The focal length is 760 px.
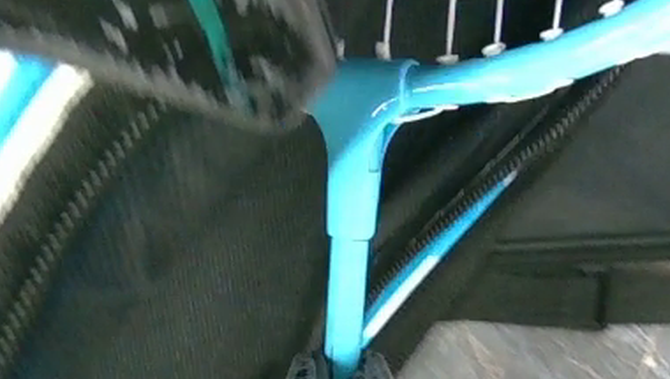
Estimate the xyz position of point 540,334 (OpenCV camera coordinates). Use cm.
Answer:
(7.2, 5.1, 26.2)

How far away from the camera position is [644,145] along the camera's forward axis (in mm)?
241

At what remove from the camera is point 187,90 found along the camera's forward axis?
0.081 m

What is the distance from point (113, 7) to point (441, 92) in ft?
0.193

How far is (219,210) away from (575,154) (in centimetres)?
11.3

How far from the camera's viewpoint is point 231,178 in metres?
0.236

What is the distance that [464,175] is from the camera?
24.3 cm

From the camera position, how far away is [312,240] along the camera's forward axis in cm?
24.0

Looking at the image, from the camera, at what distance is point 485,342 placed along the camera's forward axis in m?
0.262

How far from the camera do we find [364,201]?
12.4 cm

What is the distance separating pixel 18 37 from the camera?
71 millimetres

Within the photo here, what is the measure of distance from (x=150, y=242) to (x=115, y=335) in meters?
0.034

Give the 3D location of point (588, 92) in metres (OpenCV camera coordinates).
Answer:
(0.078, -0.029, 0.239)

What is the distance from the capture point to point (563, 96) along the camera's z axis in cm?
24.0

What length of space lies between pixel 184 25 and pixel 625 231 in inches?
8.24

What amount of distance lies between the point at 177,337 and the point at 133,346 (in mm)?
15

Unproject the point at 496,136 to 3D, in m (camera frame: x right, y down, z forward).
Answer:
(0.051, -0.016, 0.241)

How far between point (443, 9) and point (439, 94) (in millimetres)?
124
